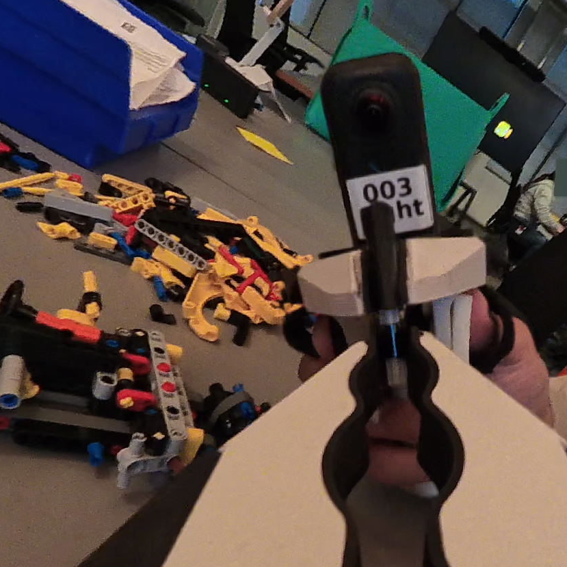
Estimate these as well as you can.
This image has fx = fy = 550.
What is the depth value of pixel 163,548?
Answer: Roughly 7.6 cm.
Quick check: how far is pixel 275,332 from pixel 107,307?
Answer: roughly 11.9 cm
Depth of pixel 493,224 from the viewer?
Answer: I'd say 482.3 cm.
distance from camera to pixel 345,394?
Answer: Somewhere near 10.8 cm.
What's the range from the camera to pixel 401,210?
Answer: Somewhere near 28.0 cm.
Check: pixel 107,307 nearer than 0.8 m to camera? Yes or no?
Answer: Yes
